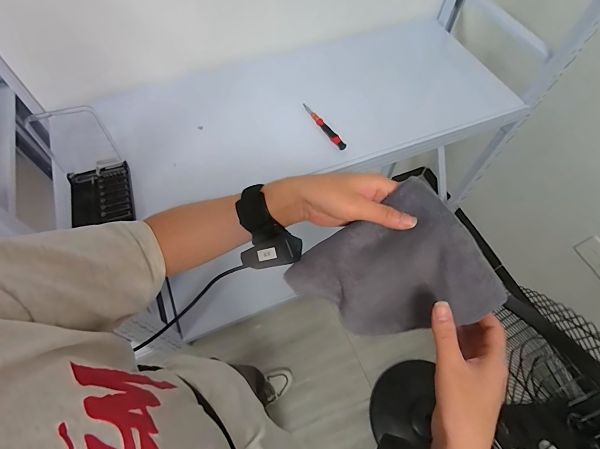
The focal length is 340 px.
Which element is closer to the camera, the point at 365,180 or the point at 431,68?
the point at 365,180

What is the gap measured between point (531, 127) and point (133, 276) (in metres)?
1.46

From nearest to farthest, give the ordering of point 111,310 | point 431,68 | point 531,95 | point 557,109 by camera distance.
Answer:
1. point 111,310
2. point 531,95
3. point 431,68
4. point 557,109

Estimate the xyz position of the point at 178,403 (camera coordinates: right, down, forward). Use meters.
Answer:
(-0.120, 0.177, 0.332)

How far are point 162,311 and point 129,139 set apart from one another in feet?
2.56

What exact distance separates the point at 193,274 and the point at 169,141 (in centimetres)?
71.0

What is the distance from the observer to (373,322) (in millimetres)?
409

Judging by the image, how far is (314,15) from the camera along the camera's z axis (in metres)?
0.96

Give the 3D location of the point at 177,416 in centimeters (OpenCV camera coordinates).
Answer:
(-11.2, 17.7, 30.9)

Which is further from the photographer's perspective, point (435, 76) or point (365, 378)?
point (365, 378)

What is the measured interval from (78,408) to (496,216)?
1.51m

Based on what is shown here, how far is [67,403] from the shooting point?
0.21 meters

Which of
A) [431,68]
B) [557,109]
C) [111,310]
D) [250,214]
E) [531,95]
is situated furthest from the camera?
[557,109]

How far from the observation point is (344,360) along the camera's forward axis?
1.35 m

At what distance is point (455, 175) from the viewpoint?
4.361ft

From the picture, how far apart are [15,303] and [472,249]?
1.225 ft

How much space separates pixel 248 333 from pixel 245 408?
95.1cm

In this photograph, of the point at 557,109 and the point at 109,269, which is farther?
the point at 557,109

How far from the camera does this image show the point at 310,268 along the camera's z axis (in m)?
0.39

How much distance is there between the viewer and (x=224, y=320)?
1.30 meters

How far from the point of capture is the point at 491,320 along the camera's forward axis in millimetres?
335

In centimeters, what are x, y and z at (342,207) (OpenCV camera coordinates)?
(4.1, -1.7, 33.1)

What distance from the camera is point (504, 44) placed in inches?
48.45
